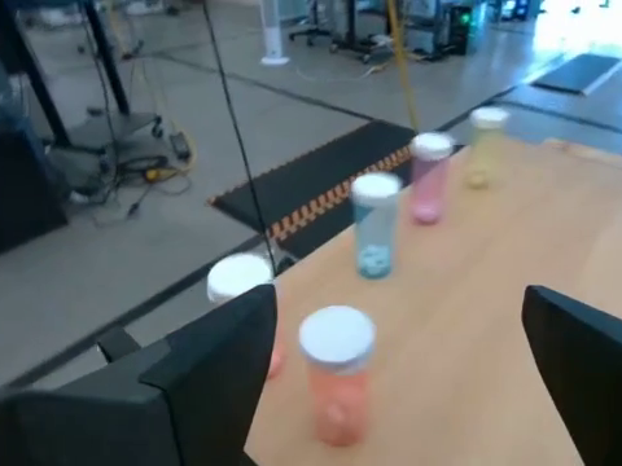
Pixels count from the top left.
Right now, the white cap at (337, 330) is 0.046 m from the gripper tips.
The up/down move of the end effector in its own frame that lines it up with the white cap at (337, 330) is 0.027 m down.
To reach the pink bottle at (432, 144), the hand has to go right.
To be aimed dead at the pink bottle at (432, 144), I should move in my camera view up.
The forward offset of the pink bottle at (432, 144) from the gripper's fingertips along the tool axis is 0.189 m.
